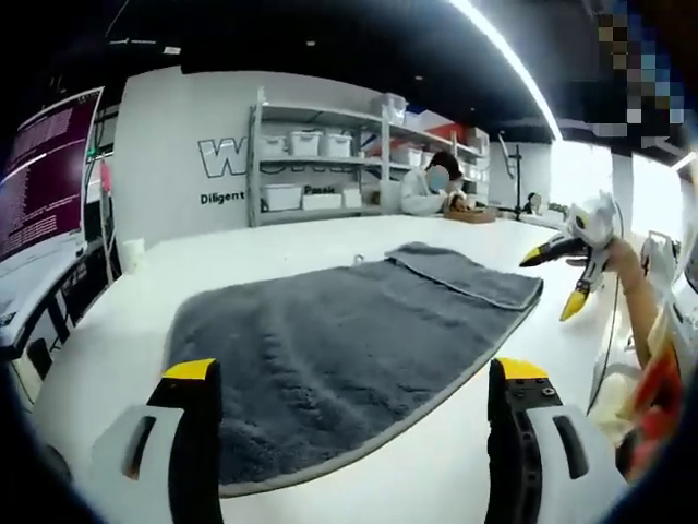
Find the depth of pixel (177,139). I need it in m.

around 1.713 m

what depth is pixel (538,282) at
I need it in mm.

around 310 mm

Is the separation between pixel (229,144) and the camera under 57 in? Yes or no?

no

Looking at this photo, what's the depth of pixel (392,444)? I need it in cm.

around 12.1 cm

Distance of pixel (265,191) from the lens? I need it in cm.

around 223.1 cm

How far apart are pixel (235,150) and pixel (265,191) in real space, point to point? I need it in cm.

around 69.2 cm

